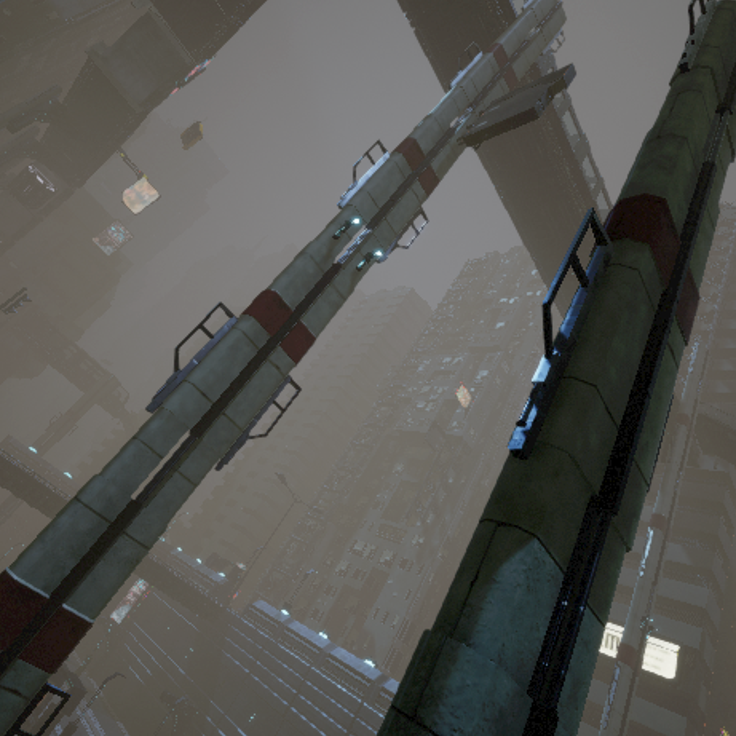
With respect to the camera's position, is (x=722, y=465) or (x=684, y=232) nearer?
(x=684, y=232)

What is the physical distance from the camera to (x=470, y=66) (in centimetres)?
2223

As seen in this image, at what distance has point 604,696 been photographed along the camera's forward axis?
3796 centimetres

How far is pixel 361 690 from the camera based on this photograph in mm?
37189

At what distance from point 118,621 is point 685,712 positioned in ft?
182

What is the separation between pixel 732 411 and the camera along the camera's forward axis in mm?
47018

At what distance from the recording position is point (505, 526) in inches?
192

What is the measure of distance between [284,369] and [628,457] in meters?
10.9

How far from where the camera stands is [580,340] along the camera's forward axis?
5.95 metres

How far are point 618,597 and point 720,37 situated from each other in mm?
44351

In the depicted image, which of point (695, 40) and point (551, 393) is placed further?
point (695, 40)

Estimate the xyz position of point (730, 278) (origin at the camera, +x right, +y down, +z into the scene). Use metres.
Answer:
(42.68, -10.57, 58.54)

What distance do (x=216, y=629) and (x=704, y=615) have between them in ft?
136

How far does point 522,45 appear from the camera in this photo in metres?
24.6

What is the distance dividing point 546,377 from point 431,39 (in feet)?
99.6

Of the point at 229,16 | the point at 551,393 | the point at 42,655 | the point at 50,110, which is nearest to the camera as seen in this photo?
the point at 551,393

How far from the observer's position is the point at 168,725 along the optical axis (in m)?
44.5

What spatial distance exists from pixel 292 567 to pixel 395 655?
18105 mm

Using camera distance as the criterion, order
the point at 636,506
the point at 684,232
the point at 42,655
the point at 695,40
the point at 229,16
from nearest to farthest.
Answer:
the point at 636,506 → the point at 684,232 → the point at 695,40 → the point at 42,655 → the point at 229,16

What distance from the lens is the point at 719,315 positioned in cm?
5351

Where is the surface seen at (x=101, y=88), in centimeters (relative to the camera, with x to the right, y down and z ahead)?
(-2281, -2404, 4335)

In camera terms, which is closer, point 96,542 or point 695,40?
point 695,40

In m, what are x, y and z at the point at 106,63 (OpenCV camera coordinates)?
(-21.23, -24.86, 40.99)
